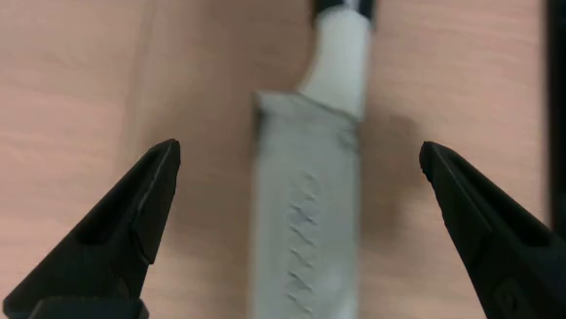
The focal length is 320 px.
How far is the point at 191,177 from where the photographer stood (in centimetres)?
16.6

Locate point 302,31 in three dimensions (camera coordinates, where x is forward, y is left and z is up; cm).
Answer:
(18.6, -1.1, 7.5)

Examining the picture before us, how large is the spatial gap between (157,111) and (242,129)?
0.156ft

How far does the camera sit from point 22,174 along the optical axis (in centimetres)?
16.2

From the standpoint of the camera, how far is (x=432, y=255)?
6.48 inches

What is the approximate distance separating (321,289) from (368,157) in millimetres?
74

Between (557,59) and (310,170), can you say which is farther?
(557,59)

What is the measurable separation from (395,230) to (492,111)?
0.090m

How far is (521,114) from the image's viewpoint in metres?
0.182

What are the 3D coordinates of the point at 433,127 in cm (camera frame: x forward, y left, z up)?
(17.8, -8.4, 1.8)

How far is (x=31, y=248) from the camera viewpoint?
0.155m

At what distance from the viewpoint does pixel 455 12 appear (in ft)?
0.633

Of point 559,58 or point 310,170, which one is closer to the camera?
point 310,170

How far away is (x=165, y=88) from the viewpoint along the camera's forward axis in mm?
175

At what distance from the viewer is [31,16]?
179mm

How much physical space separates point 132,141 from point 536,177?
22.1 centimetres

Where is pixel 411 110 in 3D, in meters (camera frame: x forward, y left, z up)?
(0.179, -0.072, 0.027)

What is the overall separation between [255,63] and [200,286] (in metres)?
0.122

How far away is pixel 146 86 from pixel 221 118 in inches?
1.81

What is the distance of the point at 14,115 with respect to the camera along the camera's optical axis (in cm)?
16.8
